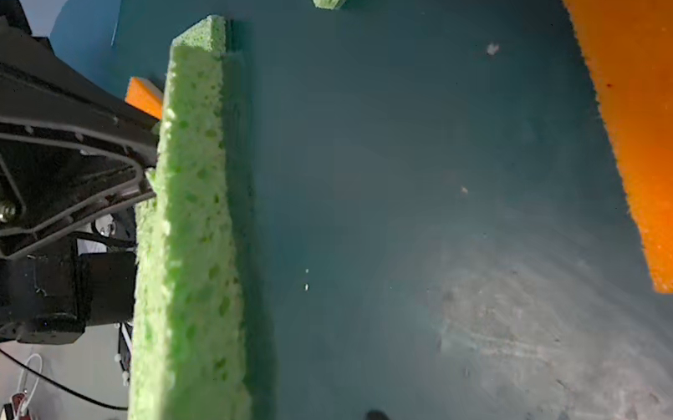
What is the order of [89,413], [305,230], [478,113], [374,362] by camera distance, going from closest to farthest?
[478,113]
[374,362]
[305,230]
[89,413]

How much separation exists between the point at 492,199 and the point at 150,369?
0.636 feet

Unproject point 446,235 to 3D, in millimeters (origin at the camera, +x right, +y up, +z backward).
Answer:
(50, -9, -293)

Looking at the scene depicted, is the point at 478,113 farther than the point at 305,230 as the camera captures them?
No

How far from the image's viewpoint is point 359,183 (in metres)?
0.334

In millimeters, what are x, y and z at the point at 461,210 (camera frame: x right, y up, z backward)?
(57, 2, -287)

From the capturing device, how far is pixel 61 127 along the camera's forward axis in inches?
5.76

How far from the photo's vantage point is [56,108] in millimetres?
147

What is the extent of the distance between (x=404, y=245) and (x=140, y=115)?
0.186 metres

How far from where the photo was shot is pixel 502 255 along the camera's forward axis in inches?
10.75

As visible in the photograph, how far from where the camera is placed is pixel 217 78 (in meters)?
0.149

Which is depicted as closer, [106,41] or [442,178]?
[442,178]

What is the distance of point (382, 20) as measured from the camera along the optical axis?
31.9 centimetres

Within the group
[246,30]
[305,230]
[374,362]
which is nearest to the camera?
[374,362]

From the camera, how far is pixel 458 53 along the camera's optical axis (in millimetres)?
284

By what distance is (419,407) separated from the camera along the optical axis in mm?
309

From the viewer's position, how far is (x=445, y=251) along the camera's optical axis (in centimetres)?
29.5

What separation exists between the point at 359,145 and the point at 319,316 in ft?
0.337

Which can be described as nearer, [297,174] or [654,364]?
[654,364]

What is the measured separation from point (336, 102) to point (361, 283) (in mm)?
102

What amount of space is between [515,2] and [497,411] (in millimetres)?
169

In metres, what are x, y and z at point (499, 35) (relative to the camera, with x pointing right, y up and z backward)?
(0.073, 0.076, -0.268)

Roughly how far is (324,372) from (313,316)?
0.101 feet
